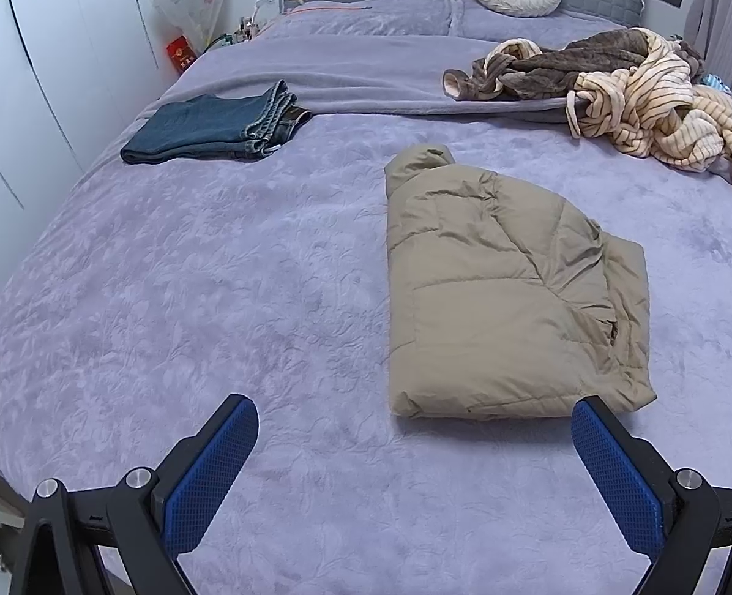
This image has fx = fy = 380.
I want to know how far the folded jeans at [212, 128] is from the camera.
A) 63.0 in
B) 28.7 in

B) 28.7 in

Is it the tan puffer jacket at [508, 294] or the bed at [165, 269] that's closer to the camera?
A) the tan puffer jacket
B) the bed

A) the tan puffer jacket

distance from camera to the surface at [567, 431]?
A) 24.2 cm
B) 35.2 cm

B) 35.2 cm

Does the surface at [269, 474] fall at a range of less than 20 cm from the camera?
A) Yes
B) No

B) No

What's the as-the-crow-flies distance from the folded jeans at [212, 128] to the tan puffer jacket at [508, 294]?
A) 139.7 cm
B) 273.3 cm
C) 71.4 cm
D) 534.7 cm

C) 71.4 cm

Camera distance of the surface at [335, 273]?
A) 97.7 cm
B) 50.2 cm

B) 50.2 cm

